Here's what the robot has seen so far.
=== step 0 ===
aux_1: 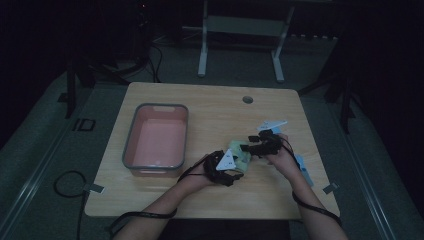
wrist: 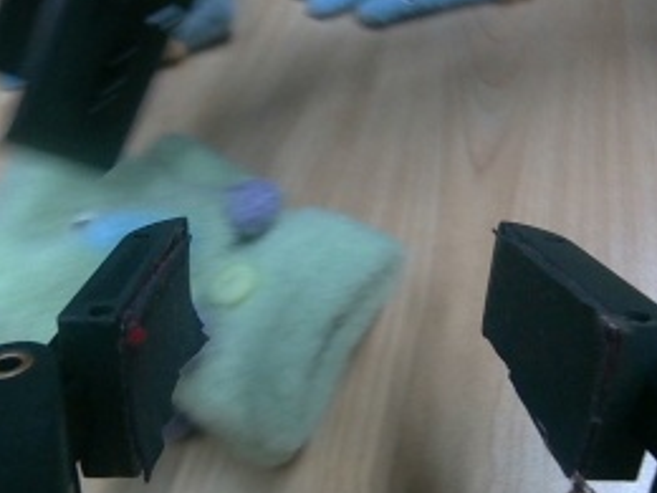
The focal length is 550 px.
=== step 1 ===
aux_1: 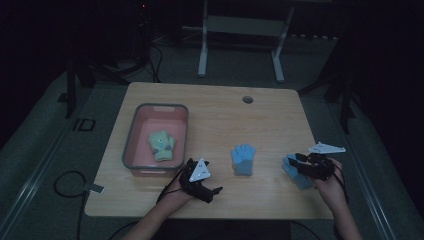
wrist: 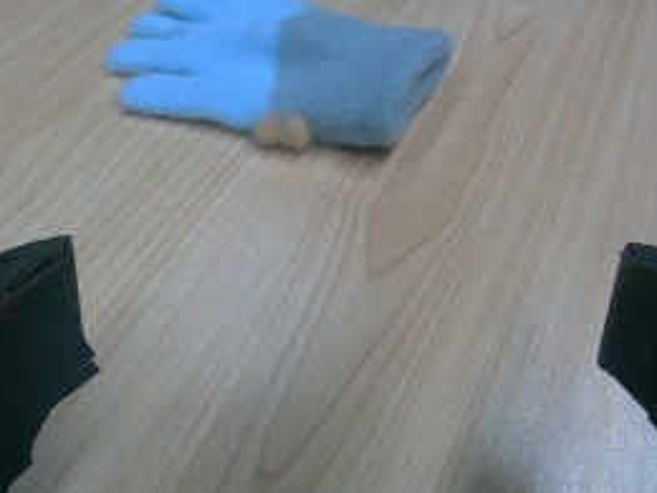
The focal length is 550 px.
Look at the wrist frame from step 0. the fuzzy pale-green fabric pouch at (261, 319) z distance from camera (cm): 13.7
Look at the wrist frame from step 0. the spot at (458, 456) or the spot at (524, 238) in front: spot at (524, 238)
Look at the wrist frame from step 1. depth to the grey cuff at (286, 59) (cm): 19.1
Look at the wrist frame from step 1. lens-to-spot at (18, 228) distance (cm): 16.0
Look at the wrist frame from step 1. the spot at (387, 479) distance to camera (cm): 11.5
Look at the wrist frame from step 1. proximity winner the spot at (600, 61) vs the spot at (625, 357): spot at (625, 357)
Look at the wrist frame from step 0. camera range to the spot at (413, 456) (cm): 13.4
